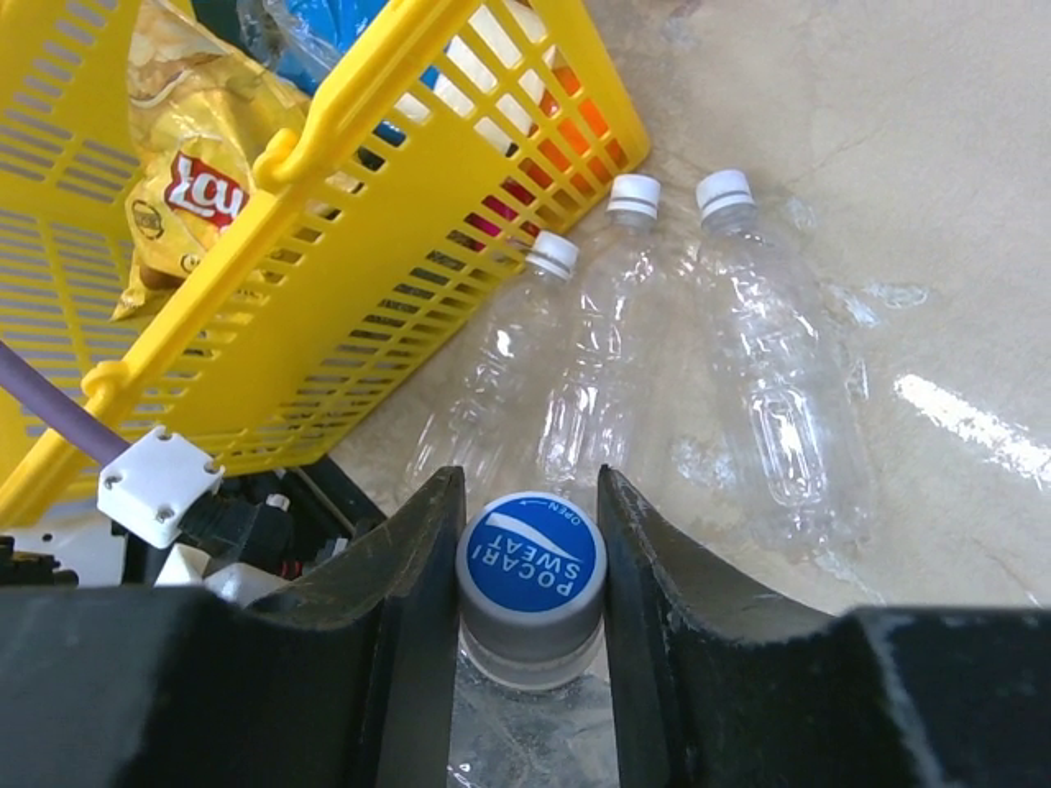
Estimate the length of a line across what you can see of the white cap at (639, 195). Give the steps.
Real size ~ 2.9 cm
Opposite edges: (612, 191), (659, 198)
Apparent size = sqrt((659 - 612)**2 + (198 - 191)**2) = 48 px
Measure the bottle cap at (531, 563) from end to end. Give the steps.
Real size ~ 4.0 cm
Opposite edges: (531, 493), (531, 690)
Apparent size = 690 - 493 = 197 px
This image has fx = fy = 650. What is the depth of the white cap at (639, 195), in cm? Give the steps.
Distance = focal length * real size / apparent size = 650 * 2.9 / 48 = 39.3 cm
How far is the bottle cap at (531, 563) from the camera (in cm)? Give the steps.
Distance = focal length * real size / apparent size = 650 * 4.0 / 197 = 13.2 cm
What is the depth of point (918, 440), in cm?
34.7
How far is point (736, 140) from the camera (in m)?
0.410
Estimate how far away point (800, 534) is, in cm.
37.2
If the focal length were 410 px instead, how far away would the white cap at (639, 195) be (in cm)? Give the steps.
Distance = focal length * real size / apparent size = 410 * 2.9 / 48 = 24.8 cm
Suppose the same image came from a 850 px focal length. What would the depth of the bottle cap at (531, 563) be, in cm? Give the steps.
Distance = focal length * real size / apparent size = 850 * 4.0 / 197 = 17.3 cm
